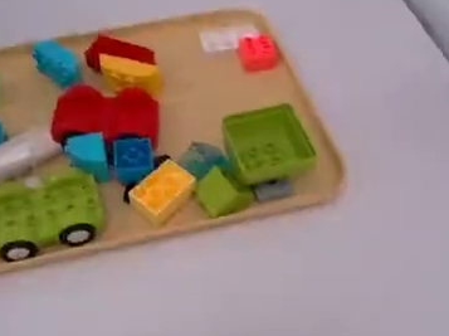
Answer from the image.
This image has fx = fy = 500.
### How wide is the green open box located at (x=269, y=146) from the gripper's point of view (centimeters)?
6.9 cm

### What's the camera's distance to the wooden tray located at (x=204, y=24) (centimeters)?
55.7 cm

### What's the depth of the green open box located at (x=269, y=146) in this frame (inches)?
16.9 in

